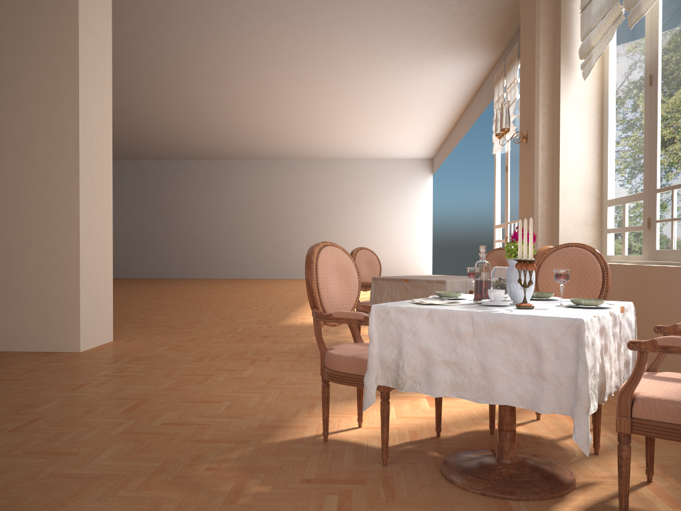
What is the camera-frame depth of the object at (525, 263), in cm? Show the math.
Edges: (524, 219), (527, 309)
True span parallel to the image plane: about 31.7 cm
Apparent span = sqrt((527 - 524)^2 + (309 - 219)^2) = 90 px
Focal length: about 590 px
Distance from the camera = focal length * true span / apparent span = 590 * 31.7 / 90 = 207.8 cm
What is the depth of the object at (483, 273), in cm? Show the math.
Edges: (482, 245), (480, 301)
True span parallel to the image plane: about 22.1 cm
Apparent span = sqrt((482 - 480)^2 + (301 - 245)^2) = 56 px
Distance from the camera = focal length * true span / apparent span = 590 * 22.1 / 56 = 232.8 cm
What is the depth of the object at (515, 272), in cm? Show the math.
Edges: (520, 220), (519, 303)
True span parallel to the image plane: about 32.2 cm
Apparent span = sqrt((520 - 519)^2 + (303 - 220)^2) = 83 px
Distance from the camera = focal length * true span / apparent span = 590 * 32.2 / 83 = 228.9 cm
